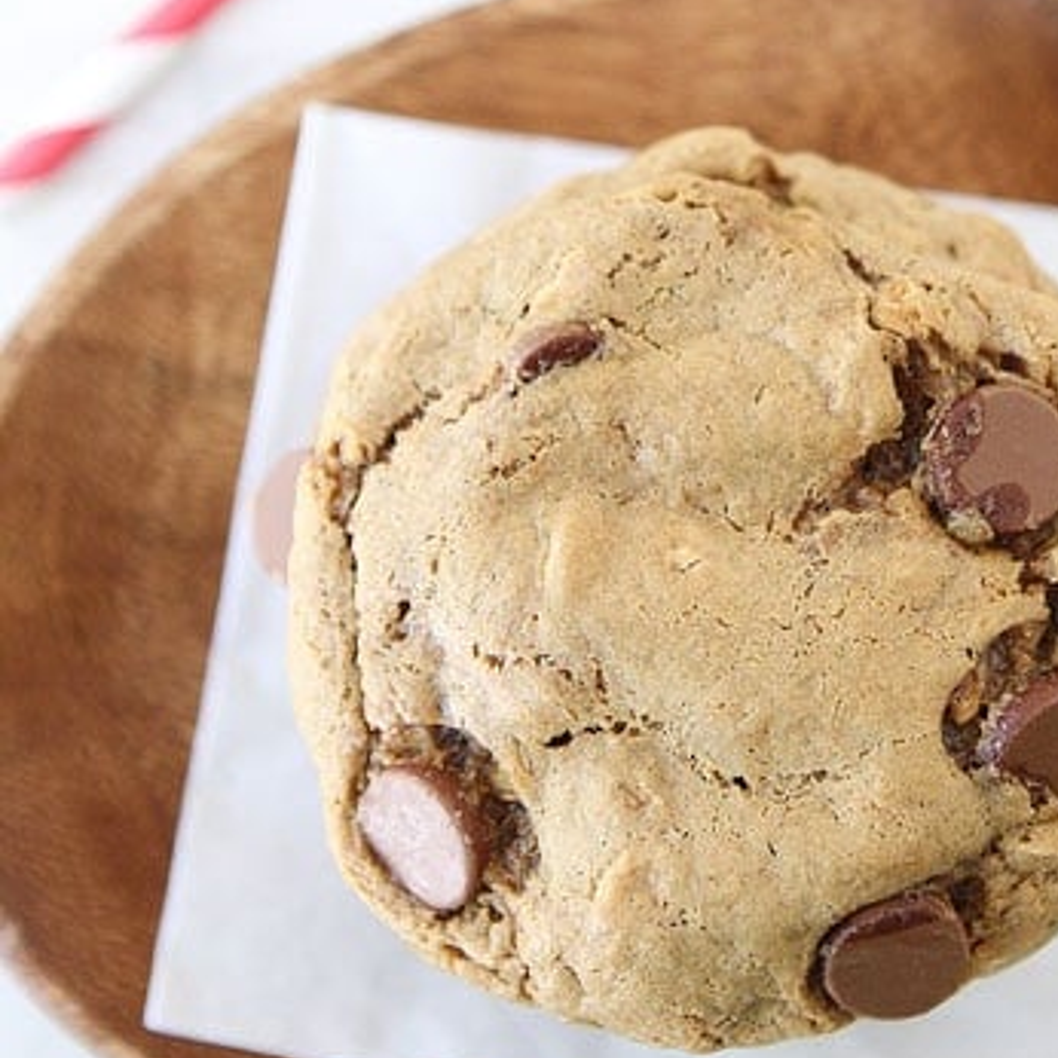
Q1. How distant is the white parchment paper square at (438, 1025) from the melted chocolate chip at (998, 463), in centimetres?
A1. Best guess: 9.0 centimetres.

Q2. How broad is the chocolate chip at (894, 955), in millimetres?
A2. Looks like 14 millimetres.

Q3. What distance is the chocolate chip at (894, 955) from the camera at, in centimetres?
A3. Somewhere near 35.2 centimetres.

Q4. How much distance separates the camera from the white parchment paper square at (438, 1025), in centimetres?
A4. Approximately 39.3 centimetres.

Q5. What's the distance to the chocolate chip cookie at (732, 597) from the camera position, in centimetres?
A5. Roughly 35.4 centimetres from the viewpoint.

